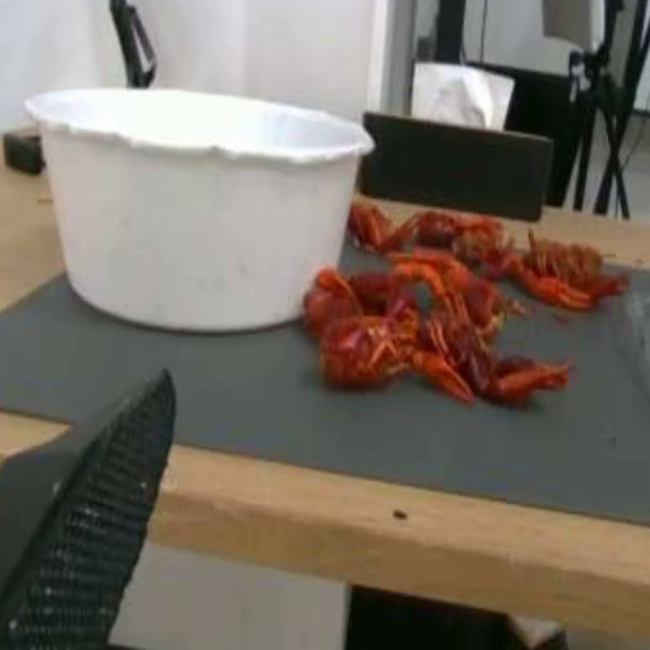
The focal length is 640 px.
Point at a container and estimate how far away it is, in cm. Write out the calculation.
Position in the image: (201, 203)
Endpoints: (52, 195), (342, 229)
Apparent size = √((342 - 52)² + (229 - 195)²) = 292 px
Actual size ≈ 17.9 cm
Distance = focal length × actual size / apparent size = 640 × 17.9 / 292 = 39.2 cm
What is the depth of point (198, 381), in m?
0.34
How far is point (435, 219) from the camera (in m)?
0.62
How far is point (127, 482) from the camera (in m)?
0.10
